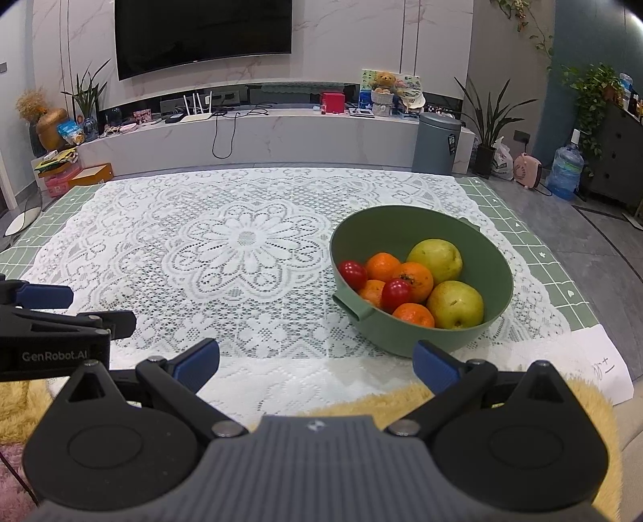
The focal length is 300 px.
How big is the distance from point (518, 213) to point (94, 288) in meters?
1.93

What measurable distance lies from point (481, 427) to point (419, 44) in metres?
2.18

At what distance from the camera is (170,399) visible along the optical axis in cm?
6.5

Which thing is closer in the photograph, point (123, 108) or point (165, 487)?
point (165, 487)

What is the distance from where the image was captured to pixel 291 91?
1755mm

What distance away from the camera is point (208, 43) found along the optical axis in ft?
4.57

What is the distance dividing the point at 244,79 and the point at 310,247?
178.0 centimetres

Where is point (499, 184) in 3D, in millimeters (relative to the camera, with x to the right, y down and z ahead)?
(1284, -607, 1782)

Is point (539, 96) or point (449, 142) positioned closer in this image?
point (449, 142)

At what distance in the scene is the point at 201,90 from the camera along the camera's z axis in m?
1.67

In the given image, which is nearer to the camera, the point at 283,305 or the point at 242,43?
the point at 283,305

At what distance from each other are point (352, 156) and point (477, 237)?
5.209 ft

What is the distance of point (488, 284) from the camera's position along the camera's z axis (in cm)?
30.1

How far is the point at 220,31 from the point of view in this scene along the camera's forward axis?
134.5 centimetres

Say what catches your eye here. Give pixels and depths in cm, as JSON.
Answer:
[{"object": "fruit", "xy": [418, 285], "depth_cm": 29.8}, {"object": "bowl", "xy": [498, 257], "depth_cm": 29.5}]

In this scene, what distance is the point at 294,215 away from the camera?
49.9 centimetres

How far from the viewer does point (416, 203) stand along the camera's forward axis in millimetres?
551

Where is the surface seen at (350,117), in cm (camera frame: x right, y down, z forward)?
(19.8, -91.1, 161.9)
